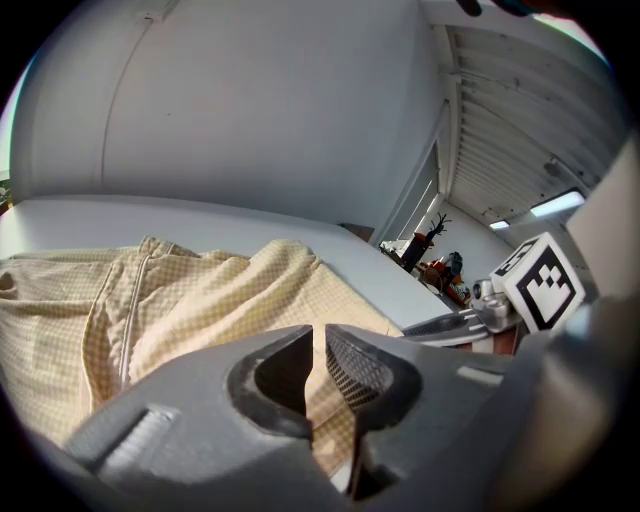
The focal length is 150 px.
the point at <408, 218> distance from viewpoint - 2.756 m
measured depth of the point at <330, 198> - 0.762 m
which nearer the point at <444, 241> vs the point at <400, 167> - the point at <400, 167>
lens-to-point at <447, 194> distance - 3.580 m
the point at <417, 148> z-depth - 1.078 m
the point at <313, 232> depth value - 0.464 m
